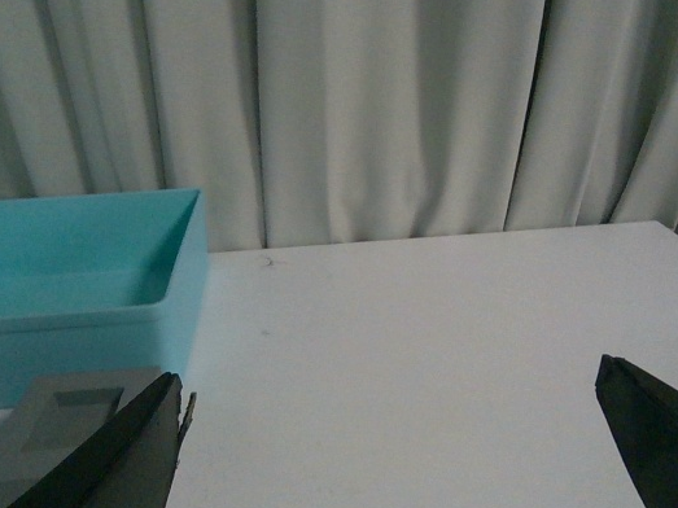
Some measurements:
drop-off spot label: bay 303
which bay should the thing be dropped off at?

bay 303

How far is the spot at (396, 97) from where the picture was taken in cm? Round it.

Approximately 61 cm.

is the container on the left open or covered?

it's open at the top, with no lid on it.

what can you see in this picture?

a teal open container, a grey block with a square recess, dark gripper fingers, a white table and pale curtains.

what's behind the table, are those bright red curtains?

no, they're pale grey

